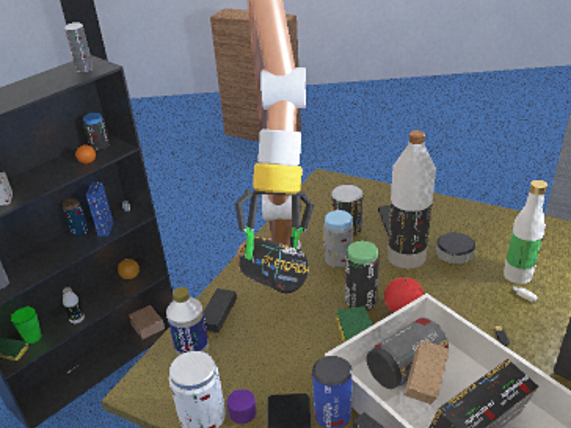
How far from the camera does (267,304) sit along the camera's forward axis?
1333 millimetres

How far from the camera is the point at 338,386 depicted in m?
0.990

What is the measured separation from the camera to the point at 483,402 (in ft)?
3.182

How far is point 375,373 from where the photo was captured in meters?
1.122

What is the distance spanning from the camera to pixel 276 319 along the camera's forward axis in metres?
1.295

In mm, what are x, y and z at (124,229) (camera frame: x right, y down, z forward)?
(-568, 58, 2191)

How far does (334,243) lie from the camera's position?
4.536ft

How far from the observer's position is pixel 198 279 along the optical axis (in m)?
2.811

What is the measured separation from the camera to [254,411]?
107.9 cm

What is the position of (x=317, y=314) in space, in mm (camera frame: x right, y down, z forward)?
(68, 213, 1300)

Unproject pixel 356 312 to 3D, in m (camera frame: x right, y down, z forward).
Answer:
(0.145, 0.203, 1.257)

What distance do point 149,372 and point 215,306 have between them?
0.658ft

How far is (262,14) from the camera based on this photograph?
1039mm
